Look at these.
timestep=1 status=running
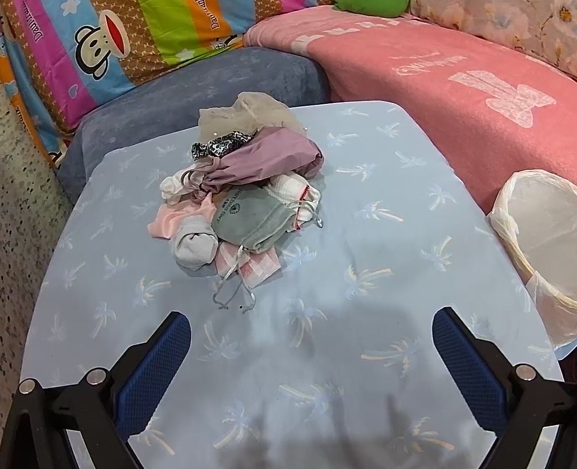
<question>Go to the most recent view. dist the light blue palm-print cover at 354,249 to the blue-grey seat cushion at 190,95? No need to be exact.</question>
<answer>64 centimetres</answer>
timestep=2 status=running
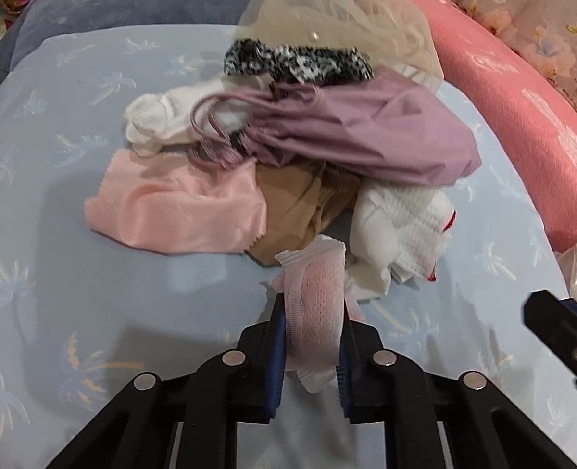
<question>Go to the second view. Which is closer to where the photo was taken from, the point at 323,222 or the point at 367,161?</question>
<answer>the point at 367,161</answer>
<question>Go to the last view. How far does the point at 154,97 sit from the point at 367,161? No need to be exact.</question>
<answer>13 centimetres</answer>
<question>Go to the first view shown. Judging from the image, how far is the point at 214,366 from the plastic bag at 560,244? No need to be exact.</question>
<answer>57 centimetres</answer>
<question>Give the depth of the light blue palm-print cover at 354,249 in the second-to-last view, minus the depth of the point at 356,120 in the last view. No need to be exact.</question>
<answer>19 centimetres</answer>
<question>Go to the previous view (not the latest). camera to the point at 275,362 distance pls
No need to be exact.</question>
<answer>25 centimetres</answer>
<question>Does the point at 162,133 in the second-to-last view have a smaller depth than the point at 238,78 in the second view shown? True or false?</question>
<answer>false</answer>
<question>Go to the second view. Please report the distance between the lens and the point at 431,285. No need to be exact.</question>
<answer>18 centimetres</answer>
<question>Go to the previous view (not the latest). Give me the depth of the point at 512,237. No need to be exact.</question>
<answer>28 centimetres</answer>
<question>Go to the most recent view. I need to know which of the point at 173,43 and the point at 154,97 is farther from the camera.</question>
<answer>the point at 173,43</answer>
